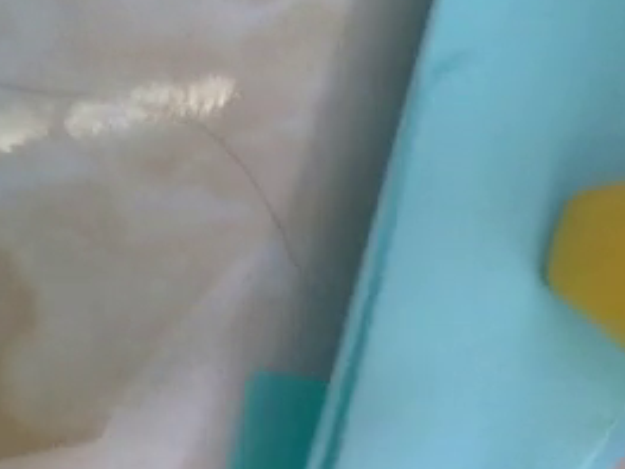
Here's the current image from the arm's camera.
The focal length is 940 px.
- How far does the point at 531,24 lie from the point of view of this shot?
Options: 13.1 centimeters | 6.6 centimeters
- 13.1 centimeters
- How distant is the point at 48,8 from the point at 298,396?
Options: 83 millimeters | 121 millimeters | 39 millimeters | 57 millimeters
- 57 millimeters
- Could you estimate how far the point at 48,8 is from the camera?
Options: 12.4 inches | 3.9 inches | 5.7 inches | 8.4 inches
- 3.9 inches
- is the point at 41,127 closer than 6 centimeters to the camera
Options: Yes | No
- No
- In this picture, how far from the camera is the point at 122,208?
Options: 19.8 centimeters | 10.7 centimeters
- 10.7 centimeters
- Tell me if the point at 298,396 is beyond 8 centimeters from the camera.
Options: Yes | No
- Yes
